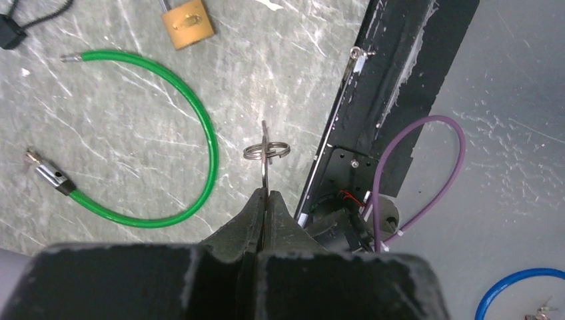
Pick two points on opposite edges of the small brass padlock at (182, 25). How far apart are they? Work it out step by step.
Physical size ≈ 5.5 cm
Opposite edges: (168, 32), (207, 15)
Apparent size = √((207 - 168)² + (32 - 15)²) = 43 px
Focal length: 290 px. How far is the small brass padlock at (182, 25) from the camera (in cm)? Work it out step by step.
Distance = focal length · physical size / apparent size = 290 · 5.5 / 43 = 37.1 cm
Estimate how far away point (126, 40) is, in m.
0.387
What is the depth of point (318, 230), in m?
0.322
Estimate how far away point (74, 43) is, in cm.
39.1
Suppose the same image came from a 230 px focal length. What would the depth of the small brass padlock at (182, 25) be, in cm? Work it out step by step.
Distance = focal length · physical size / apparent size = 230 · 5.5 / 43 = 29.4 cm
